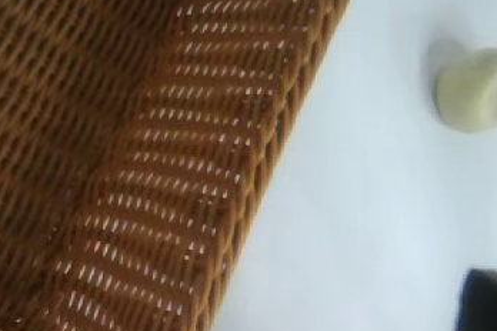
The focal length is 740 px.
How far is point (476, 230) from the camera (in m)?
0.54
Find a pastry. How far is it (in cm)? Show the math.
Pixel: (482, 87)
Endpoints: (472, 52), (491, 128)
Size in pixels = √((491 - 472)² + (128 - 52)²) = 78 px
Physical size ≈ 5.2 cm
Depth = focal length · physical size / size in pixels = 740 · 5.2 / 78 = 49.3 cm
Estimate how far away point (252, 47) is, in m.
0.32
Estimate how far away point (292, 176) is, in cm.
42.2
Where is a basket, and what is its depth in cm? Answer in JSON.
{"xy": [72, 133], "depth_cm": 33.1}
